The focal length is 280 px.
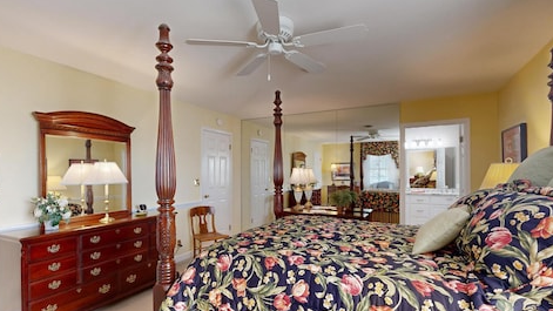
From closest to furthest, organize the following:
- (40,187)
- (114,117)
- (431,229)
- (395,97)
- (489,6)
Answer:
(431,229)
(489,6)
(40,187)
(114,117)
(395,97)

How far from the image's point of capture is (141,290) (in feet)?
9.60

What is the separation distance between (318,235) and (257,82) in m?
2.15

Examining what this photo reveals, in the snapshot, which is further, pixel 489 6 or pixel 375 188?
pixel 375 188

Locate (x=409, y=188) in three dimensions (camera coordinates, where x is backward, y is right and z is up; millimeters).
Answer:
(-4438, 2025, -520)

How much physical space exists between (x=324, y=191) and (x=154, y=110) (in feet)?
9.68

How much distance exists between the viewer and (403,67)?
3.01 m

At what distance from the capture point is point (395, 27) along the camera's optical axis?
2207 mm

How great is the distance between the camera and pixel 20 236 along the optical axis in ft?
6.89

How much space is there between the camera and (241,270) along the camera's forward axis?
1.36 meters

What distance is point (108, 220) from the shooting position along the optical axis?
2836mm

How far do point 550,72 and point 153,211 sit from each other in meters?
4.29

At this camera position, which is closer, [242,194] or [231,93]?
[231,93]

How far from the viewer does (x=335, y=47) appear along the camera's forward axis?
2.49 m

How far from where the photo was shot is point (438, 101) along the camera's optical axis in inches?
168

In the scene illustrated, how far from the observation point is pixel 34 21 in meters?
1.99

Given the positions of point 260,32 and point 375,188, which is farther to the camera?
point 375,188

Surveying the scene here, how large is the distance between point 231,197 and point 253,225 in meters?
0.78

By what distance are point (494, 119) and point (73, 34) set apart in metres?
4.89

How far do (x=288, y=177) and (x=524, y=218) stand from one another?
4.25m

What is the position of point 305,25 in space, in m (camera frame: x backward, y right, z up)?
(-2.16, 0.21, 0.95)

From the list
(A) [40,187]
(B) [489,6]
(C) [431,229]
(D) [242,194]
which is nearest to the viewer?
(C) [431,229]

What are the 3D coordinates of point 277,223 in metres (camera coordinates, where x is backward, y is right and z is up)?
(-2.36, 0.00, -0.58)
